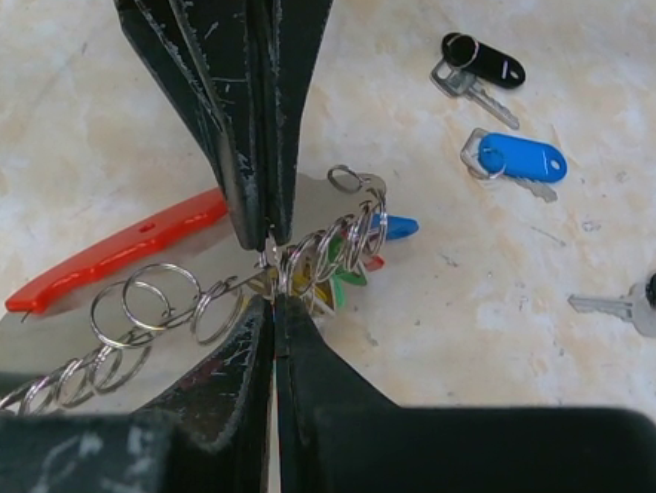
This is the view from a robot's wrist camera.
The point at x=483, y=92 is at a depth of 303 millimeters.
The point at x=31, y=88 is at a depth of 247 millimeters.
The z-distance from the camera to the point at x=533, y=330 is 271 millimeters.
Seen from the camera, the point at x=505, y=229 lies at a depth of 284 millimeters.
